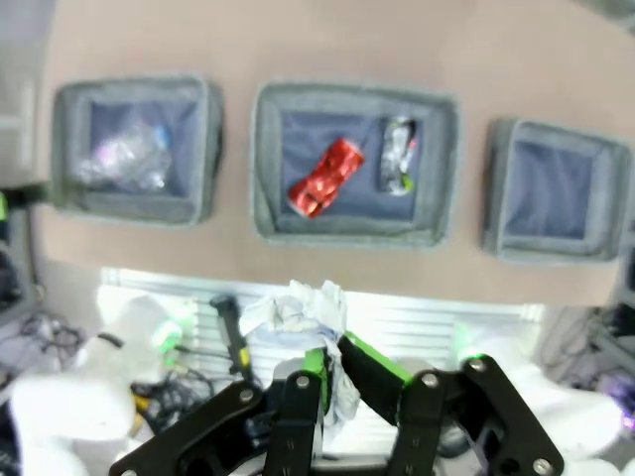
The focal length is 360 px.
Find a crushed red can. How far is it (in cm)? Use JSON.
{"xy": [314, 193], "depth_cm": 51.7}
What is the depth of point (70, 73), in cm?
50.7
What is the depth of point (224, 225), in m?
0.578
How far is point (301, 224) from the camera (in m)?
0.564
